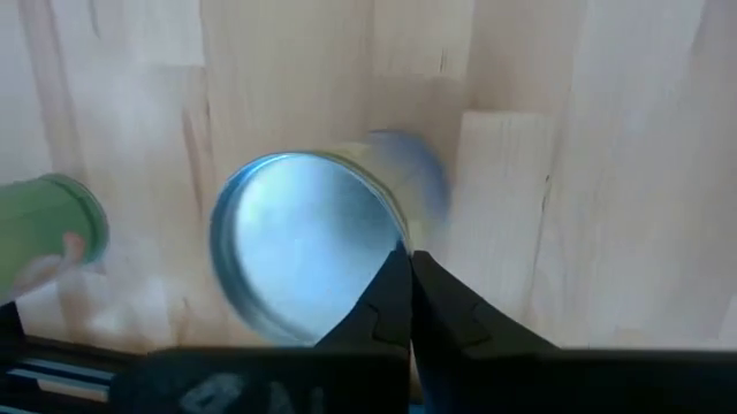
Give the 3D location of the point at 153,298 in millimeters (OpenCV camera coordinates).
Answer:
(-149, 65, 260)

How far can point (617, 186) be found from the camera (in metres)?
0.181

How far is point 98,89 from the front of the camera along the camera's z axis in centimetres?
22.1

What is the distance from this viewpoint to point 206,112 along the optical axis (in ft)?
0.693

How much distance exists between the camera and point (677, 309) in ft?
0.630

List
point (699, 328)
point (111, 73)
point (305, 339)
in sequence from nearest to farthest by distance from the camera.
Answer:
1. point (305, 339)
2. point (699, 328)
3. point (111, 73)

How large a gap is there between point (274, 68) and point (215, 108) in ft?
0.139

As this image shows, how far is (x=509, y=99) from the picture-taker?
0.179m

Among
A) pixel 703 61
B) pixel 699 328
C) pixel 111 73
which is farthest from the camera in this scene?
pixel 111 73

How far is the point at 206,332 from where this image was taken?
259 millimetres

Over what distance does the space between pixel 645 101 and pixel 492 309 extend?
158 mm

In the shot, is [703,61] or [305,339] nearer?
[305,339]

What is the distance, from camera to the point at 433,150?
193 mm

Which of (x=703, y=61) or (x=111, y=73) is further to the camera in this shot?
(x=111, y=73)

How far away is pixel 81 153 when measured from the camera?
23.6 cm

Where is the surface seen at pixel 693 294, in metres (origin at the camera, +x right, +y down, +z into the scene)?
(0.166, 0.045, 0.188)

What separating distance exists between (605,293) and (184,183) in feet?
0.811

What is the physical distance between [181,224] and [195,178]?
0.034m

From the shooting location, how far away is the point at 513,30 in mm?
170

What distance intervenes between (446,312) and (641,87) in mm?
164

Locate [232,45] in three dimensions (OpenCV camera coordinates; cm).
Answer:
(-7.2, -8.5, 19.7)

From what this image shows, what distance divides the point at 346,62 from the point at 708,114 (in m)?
0.167
